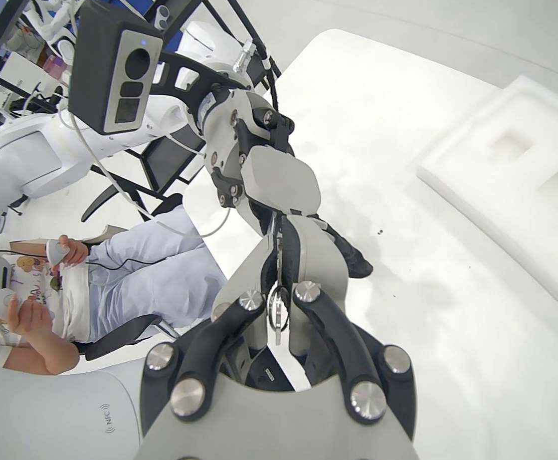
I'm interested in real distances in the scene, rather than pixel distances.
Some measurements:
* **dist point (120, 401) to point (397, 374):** 426 millimeters
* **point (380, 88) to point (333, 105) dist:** 102 millimeters
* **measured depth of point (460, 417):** 291 millimeters
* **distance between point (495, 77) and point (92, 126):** 1407 millimeters
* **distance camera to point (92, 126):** 149 millimeters
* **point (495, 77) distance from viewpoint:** 912 millimeters
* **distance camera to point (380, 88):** 477 millimeters
